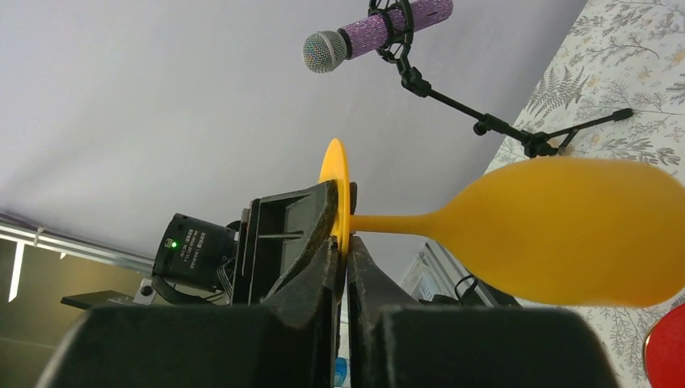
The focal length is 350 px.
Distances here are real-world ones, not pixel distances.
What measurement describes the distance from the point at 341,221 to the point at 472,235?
0.190 feet

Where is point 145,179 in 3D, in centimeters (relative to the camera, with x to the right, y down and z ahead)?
(-41.1, -3.7, 71.3)

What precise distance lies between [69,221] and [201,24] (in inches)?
19.76

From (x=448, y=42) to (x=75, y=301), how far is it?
0.825 metres

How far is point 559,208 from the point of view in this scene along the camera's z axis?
0.466 feet

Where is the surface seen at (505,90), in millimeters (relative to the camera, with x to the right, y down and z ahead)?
(329, -223, 718)

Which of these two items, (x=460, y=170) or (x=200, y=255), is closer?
(x=200, y=255)

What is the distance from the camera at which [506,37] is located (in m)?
0.678

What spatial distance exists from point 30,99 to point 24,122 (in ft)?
0.159

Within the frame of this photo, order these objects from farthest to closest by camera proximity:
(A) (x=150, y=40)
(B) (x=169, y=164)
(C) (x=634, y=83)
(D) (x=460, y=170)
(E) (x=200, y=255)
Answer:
(D) (x=460, y=170) → (B) (x=169, y=164) → (A) (x=150, y=40) → (C) (x=634, y=83) → (E) (x=200, y=255)

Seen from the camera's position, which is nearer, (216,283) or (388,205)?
(216,283)

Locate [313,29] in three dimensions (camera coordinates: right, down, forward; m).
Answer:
(-0.058, -0.306, 0.632)

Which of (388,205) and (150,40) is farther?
(388,205)

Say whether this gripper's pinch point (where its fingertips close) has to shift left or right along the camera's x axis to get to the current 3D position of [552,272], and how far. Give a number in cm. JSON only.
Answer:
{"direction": "right", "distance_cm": 8.7}

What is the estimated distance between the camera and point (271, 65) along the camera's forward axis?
64.9 cm

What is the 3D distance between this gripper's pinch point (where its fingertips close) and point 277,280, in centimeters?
6.6

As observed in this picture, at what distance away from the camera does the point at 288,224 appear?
214mm

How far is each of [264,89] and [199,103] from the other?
0.128 meters

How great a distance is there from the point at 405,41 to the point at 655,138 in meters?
0.340

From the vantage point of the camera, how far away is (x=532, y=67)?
698 mm

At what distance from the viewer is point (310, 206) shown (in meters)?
0.184

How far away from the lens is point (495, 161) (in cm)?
71.6

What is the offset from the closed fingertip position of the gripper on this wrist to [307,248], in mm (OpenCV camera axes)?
(-18, 6, 22)

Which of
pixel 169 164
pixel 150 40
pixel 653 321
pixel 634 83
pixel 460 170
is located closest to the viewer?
pixel 653 321

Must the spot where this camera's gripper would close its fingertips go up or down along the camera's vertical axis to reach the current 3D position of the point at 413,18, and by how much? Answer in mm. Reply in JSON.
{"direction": "up", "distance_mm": 251}

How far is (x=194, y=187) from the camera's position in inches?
28.74

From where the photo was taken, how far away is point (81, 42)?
1.984 feet
